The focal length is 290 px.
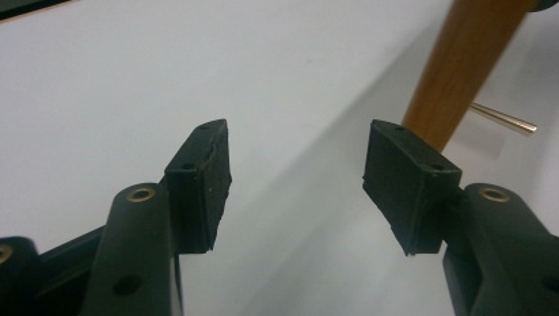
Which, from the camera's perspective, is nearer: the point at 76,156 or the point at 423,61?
the point at 76,156

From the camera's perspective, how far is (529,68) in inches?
10.54

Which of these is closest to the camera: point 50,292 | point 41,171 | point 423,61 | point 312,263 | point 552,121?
point 50,292

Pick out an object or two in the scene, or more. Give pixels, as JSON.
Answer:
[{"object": "board", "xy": [467, 61]}]

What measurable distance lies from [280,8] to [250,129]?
217mm

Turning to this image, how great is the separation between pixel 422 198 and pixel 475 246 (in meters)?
0.018

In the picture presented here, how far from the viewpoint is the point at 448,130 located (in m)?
0.164

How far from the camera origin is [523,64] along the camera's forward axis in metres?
0.272

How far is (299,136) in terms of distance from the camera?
0.650 ft

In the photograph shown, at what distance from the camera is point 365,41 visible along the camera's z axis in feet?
0.967

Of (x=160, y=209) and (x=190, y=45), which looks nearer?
(x=160, y=209)

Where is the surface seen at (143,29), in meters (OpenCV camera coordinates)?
(-0.142, -0.134, 0.301)

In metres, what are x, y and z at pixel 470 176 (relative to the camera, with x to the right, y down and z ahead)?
(0.116, 0.012, 0.178)

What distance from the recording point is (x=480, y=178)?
177 mm

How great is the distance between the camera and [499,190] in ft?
0.240

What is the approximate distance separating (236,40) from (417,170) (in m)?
0.255

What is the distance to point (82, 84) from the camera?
232 mm

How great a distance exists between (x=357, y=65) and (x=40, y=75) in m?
0.270
